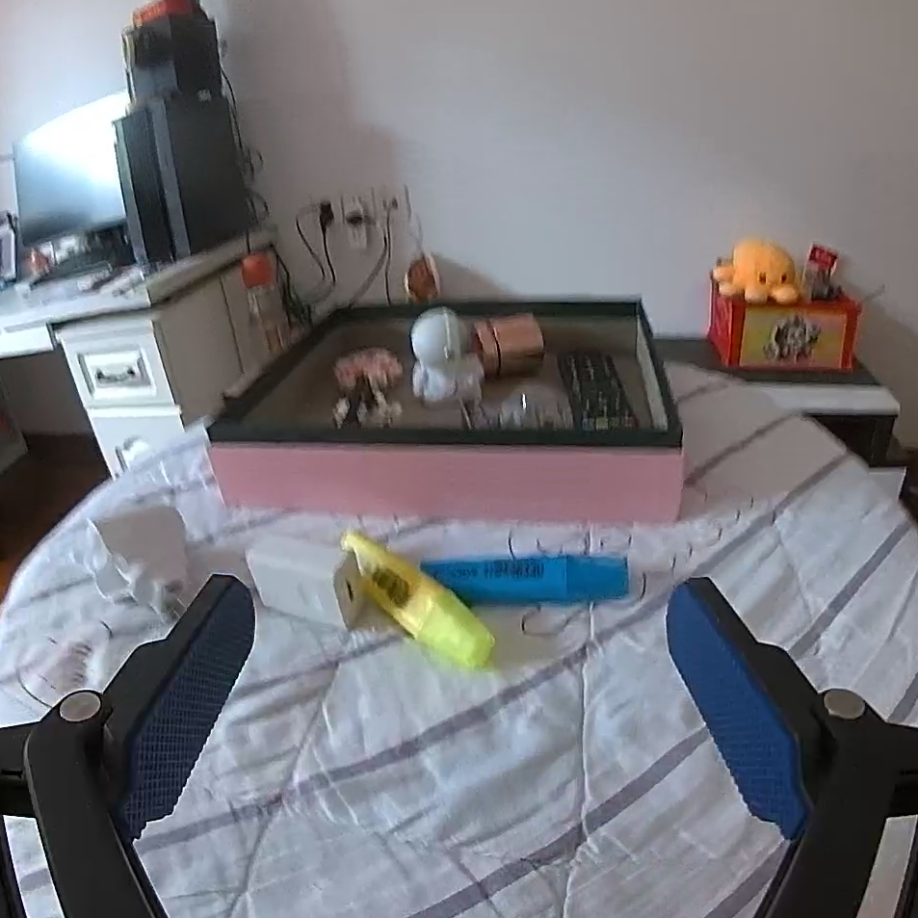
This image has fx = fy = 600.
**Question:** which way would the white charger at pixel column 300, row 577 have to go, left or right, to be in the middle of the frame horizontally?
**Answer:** Right

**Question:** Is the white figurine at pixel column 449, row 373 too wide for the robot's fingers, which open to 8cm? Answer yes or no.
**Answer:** No

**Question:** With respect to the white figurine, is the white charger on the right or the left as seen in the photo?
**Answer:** Left

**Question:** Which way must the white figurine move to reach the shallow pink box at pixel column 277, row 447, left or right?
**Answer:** Left

